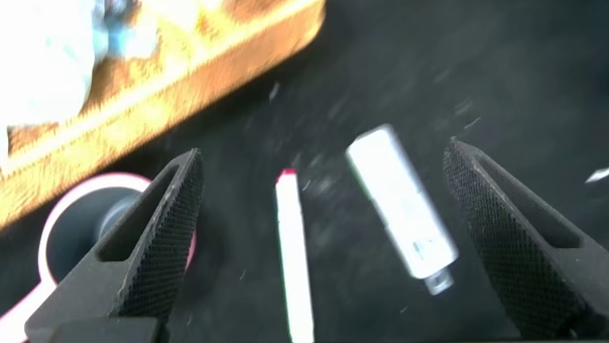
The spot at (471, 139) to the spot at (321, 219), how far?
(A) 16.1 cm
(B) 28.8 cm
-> (A) 16.1 cm
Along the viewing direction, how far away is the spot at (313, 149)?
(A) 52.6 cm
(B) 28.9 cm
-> (B) 28.9 cm
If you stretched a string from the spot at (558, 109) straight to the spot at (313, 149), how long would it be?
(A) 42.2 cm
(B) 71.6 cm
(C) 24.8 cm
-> (C) 24.8 cm
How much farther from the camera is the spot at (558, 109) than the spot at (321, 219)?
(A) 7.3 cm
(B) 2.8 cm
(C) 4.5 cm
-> (C) 4.5 cm
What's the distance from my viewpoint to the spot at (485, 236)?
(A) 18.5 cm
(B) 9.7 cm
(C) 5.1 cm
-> (B) 9.7 cm
